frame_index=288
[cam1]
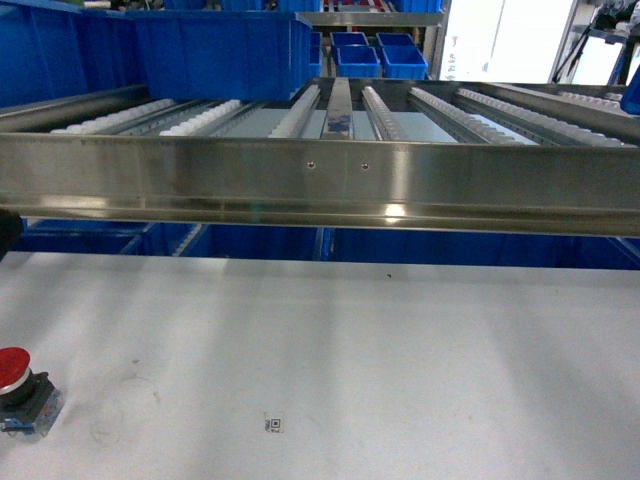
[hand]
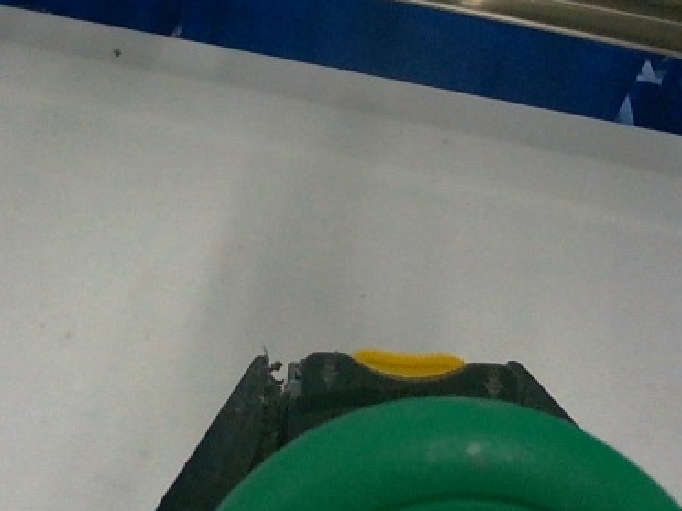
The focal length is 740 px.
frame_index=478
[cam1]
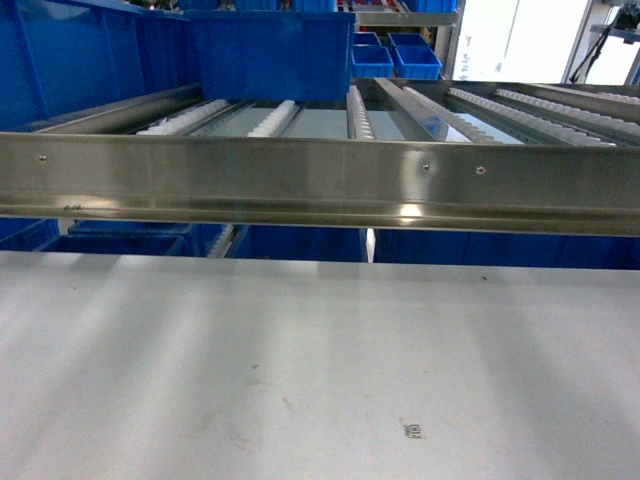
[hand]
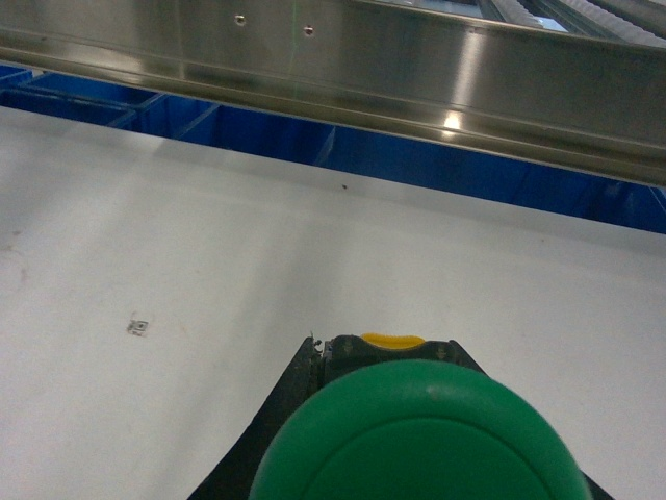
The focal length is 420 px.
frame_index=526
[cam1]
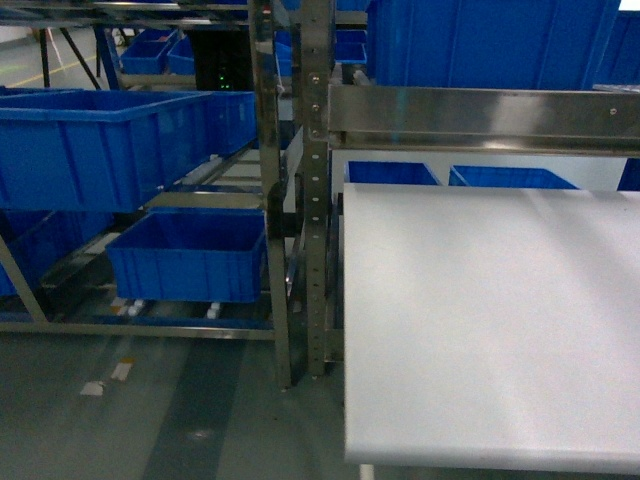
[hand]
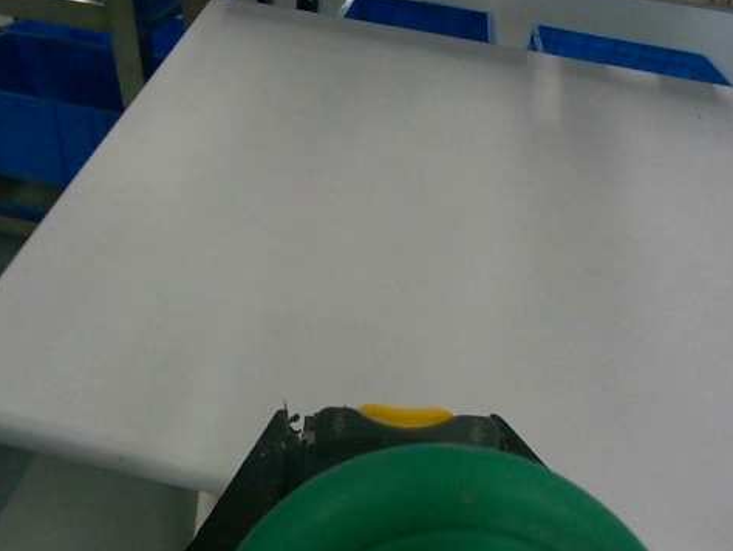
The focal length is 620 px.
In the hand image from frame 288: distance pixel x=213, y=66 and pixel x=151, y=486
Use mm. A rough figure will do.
~258 millimetres.
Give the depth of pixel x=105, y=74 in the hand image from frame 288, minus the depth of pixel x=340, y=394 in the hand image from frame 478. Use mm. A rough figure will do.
362 millimetres.
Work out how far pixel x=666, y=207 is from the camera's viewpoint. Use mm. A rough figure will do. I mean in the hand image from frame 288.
~407 millimetres.
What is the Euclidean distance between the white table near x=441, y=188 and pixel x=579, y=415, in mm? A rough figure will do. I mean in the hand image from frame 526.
~200 millimetres.
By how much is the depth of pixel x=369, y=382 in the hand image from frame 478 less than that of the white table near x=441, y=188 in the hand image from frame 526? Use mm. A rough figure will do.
405 millimetres.
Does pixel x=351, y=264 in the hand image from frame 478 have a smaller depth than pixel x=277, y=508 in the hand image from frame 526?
No.
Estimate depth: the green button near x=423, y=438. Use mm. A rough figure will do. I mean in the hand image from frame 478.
~59 millimetres.
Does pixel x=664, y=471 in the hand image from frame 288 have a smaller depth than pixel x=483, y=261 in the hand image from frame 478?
Yes.
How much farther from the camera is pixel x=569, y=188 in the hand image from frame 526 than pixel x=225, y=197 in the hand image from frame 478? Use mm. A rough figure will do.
82 millimetres.
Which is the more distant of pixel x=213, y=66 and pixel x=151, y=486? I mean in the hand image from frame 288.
Pixel x=213, y=66.
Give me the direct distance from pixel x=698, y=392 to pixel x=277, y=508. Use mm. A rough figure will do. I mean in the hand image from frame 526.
~360 millimetres.
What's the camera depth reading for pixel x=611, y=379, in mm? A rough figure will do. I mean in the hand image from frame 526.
~364 millimetres.
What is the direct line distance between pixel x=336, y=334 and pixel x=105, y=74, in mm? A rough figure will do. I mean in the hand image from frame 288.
~219 millimetres.
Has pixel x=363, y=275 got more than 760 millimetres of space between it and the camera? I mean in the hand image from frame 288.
No.
